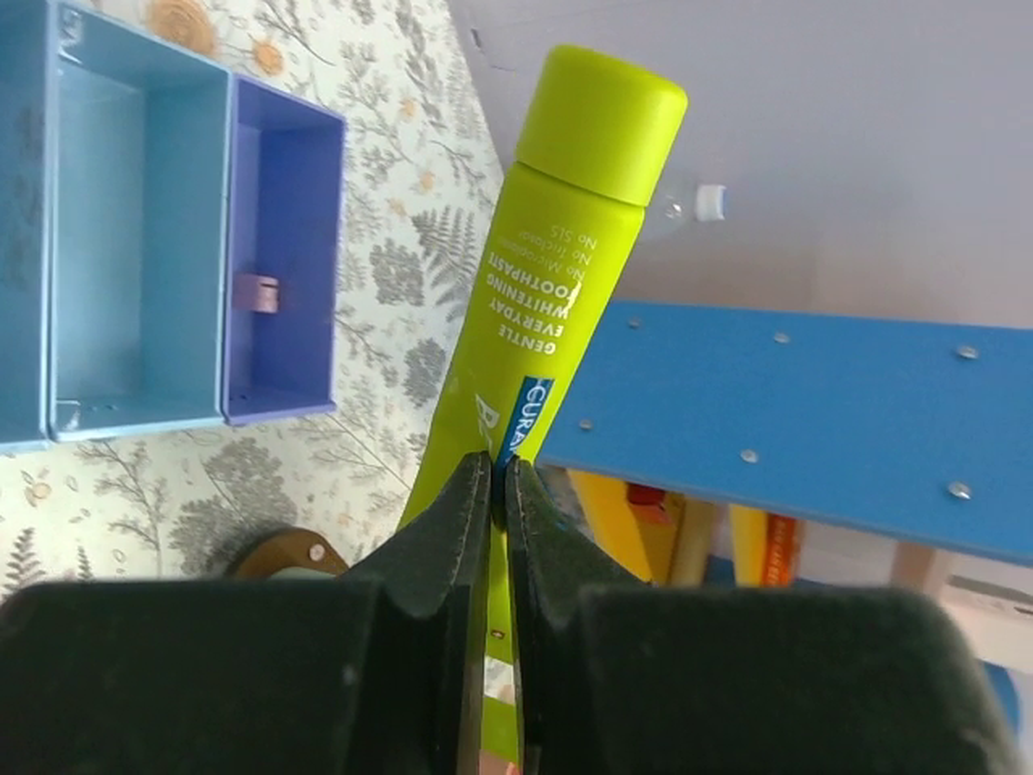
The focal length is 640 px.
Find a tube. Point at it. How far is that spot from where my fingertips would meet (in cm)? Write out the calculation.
Where the fingertips would meet: at (498, 470), depth ≈ 14.9 cm
Tube: at (557, 259), depth ≈ 12.1 cm
Forward = object depth - fingertip depth = 12.1 - 14.9 = -2.8 cm
Right of the fingertips ≈ 1.2 cm
Down from the fingertips ≈ -4.4 cm
Distance = sqrt(forward^2 + right^2 + down^2) = sqrt((-2.8)^2 + 1.2^2 + (-4.4)^2) = 5.4 cm
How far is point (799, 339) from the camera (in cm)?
53.7
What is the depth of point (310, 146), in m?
0.365
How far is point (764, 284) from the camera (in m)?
0.626
